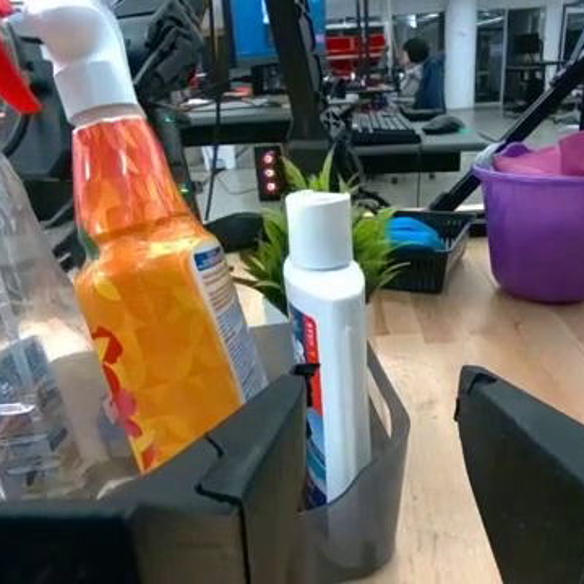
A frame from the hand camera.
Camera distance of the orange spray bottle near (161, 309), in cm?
22 centimetres

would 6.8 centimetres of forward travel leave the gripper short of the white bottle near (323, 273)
Yes

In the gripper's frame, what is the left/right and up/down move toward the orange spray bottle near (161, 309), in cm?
8 centimetres to the left; 2 centimetres down

